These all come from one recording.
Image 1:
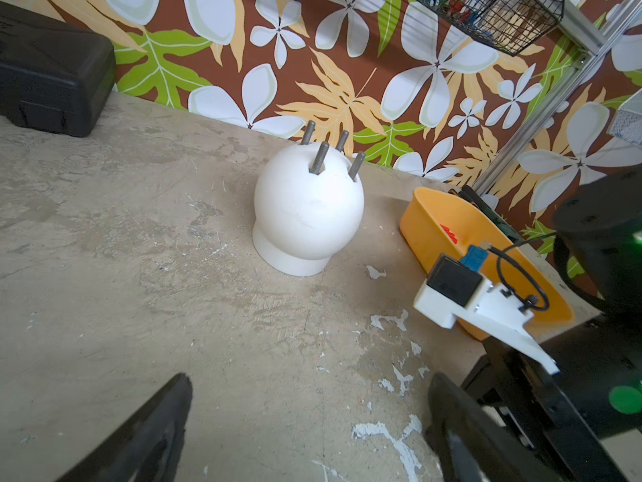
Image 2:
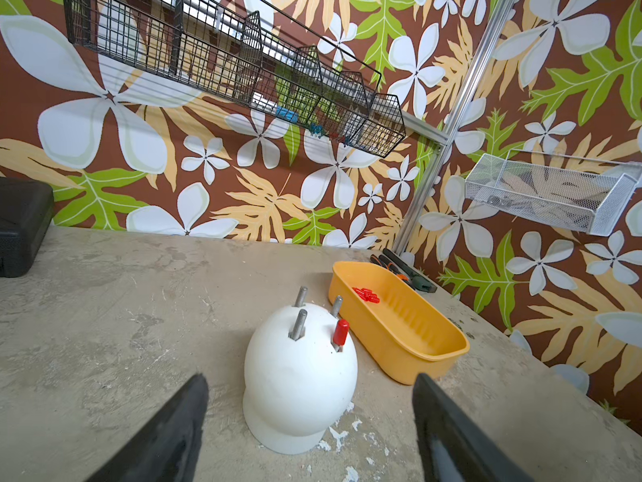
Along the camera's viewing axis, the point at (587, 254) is 62.3 centimetres out.
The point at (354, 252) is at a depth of 83.7 centimetres.
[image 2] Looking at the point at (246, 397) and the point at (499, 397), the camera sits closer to the point at (246, 397).
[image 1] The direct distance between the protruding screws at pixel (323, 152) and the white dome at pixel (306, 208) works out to 4.9 centimetres.
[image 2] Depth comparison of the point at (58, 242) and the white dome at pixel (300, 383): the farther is the point at (58, 242).
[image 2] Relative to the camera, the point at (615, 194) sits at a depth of 52.6 centimetres.
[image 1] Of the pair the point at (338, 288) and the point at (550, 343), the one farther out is the point at (338, 288).
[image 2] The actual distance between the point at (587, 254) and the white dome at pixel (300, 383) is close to 73.3 centimetres.
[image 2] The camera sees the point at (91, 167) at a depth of 47.2 centimetres.
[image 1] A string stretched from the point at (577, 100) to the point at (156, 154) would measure 95.1 centimetres.
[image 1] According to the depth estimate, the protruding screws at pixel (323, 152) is 24.0 centimetres from the camera.
